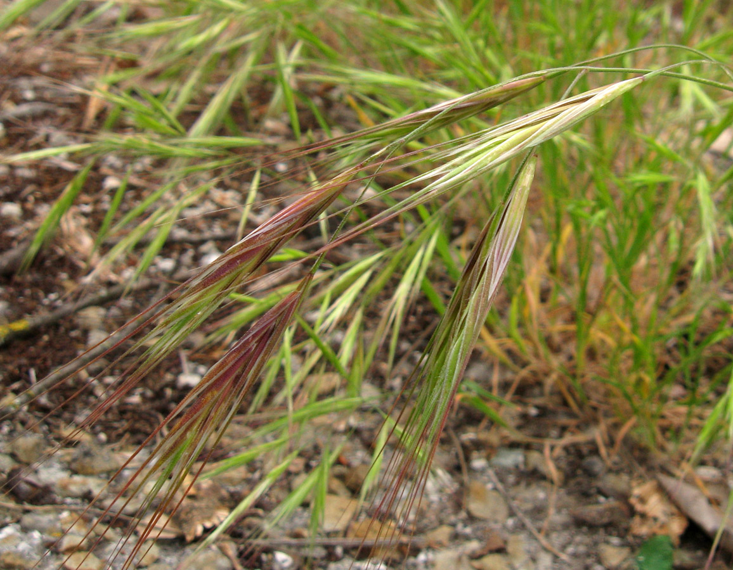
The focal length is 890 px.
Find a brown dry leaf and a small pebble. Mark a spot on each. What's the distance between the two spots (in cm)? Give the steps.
Brown dry leaf: pixel (655, 513), depth ~ 29.5 cm
Small pebble: pixel (486, 503), depth ~ 30.1 cm
Difference in the image plane ~ 5.5 cm
Depth difference = 30.1 - 29.5 = 0.6 cm
Total distance = sqrt(difference in the image plane**2 + depth difference**2) = sqrt(5.5**2 + 0.6**2) = 5.5 cm
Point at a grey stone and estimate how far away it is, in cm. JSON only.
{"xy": [93, 460], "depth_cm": 28.9}
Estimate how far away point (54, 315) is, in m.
0.32
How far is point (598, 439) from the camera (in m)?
0.31
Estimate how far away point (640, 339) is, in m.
0.29
